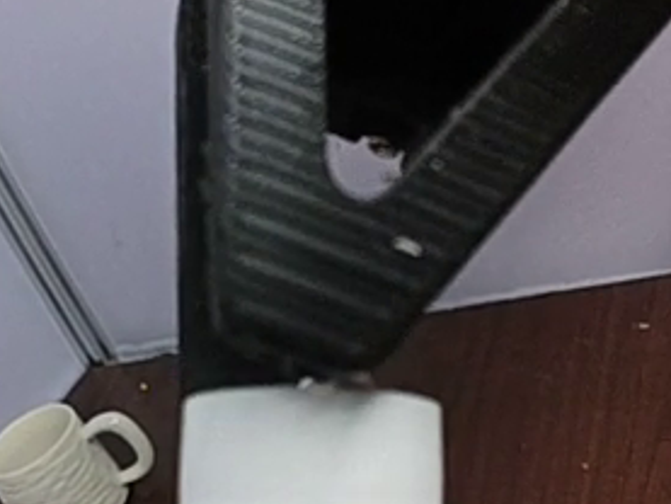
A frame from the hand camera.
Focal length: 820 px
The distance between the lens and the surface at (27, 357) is 85.1 centimetres.
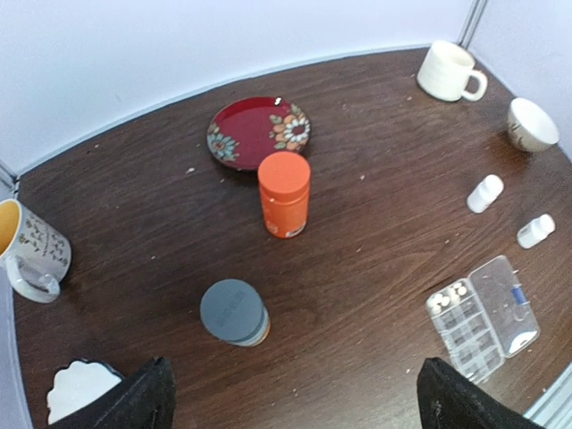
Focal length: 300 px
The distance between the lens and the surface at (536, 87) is 52.7 centimetres.
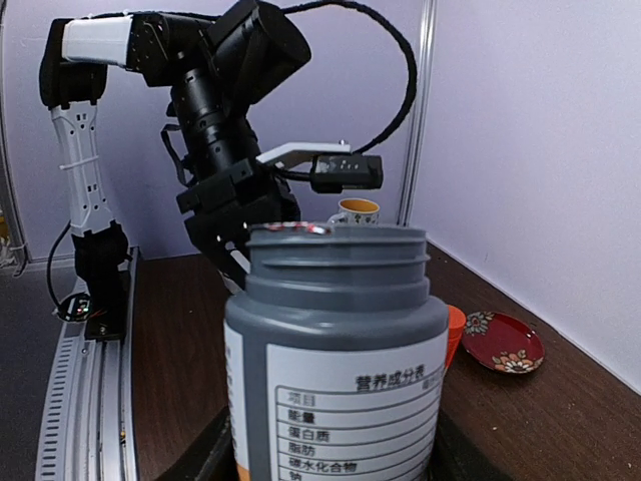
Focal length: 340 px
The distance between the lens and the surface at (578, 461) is 28.3 centimetres.
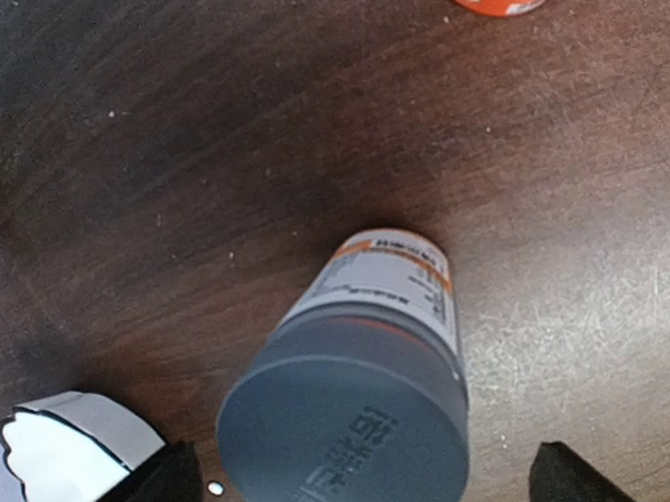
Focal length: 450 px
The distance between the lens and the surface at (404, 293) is 10.5 centimetres.
